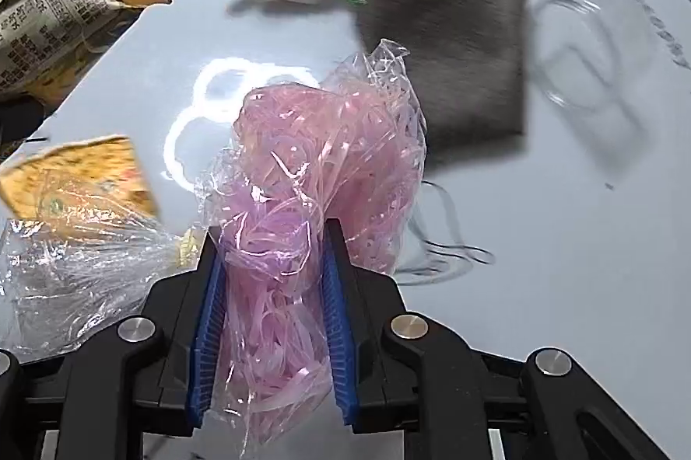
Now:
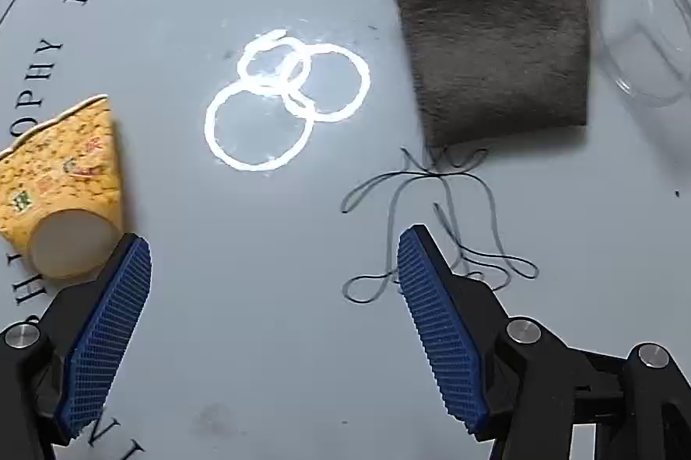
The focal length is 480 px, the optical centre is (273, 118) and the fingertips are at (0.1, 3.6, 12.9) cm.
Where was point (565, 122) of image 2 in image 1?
[506, 134]
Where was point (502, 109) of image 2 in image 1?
[452, 127]
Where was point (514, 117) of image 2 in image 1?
[463, 133]
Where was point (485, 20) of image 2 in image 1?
[435, 53]
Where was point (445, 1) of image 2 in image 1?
[401, 39]
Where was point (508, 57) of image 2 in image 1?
[455, 83]
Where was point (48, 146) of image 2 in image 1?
[78, 164]
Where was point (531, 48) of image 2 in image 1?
[474, 75]
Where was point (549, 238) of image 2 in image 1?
[499, 229]
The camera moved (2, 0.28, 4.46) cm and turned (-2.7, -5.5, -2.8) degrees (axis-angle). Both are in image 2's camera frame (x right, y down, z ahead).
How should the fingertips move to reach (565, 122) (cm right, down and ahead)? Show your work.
In image 1: (506, 134)
Lens distortion: too large to triangulate
Estimated depth ~ 20.5 cm
Right of the camera ~ 14.4 cm
Down from the camera ~ 0.2 cm
Offset = (right, down, depth) - fingertips = (14.4, 0.2, 20.5) - (0.1, 3.6, 12.9) = (14.3, -3.4, 7.6) cm
If I closed now, would that point be between the fingertips? no
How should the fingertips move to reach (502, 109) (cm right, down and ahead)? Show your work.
In image 1: (452, 127)
Lens distortion: too large to triangulate
Estimated depth ~ 20.8 cm
Right of the camera ~ 10.8 cm
Down from the camera ~ -0.4 cm
Offset = (right, down, depth) - fingertips = (10.8, -0.4, 20.8) - (0.1, 3.6, 12.9) = (10.7, -4.0, 7.9) cm
If I closed now, would that point be between the fingertips? no
